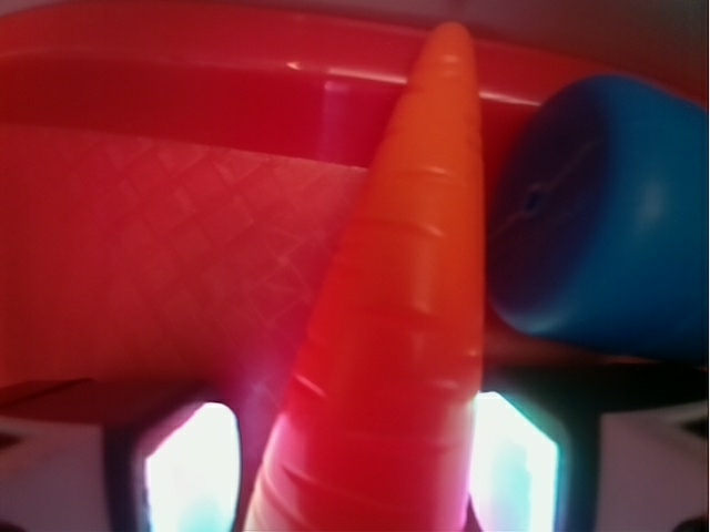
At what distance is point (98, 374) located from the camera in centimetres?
7.9

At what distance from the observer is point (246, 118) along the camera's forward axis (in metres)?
0.073

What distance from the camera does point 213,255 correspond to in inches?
3.08

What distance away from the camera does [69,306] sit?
0.257ft

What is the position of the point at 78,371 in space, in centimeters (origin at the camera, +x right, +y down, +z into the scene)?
(-5.8, 2.3, 7.9)

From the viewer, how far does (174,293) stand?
0.079m

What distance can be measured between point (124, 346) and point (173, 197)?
34 mm

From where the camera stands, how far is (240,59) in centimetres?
6.7

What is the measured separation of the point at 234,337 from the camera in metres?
0.079

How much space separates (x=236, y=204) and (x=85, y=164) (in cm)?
3.5

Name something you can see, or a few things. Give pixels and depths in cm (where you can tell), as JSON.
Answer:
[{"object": "bottle", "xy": [599, 222], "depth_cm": 5.5}, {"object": "carrot", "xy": [411, 309]}]

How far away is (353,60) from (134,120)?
47mm

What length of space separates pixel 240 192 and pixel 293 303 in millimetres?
26

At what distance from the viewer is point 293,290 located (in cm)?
7.8

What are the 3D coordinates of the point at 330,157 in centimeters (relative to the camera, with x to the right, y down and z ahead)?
(-0.2, -2.4, 7.7)
